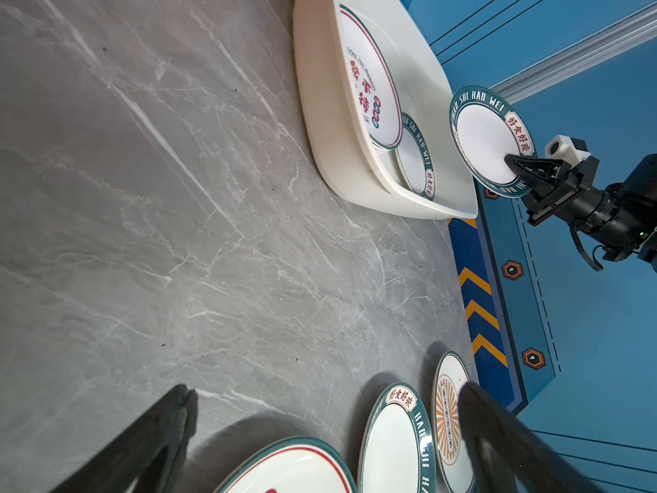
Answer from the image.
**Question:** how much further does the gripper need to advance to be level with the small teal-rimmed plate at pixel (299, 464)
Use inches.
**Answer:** 2.5 inches in the pointing direction.

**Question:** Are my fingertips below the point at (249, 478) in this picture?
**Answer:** No.

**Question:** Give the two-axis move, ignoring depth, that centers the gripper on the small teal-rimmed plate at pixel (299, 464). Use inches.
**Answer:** Move 0.8 inches to the left and 6.5 inches down to align with the small teal-rimmed plate at pixel (299, 464).

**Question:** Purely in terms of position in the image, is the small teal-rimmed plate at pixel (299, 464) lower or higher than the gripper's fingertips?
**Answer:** The small teal-rimmed plate at pixel (299, 464) is lower in the image.

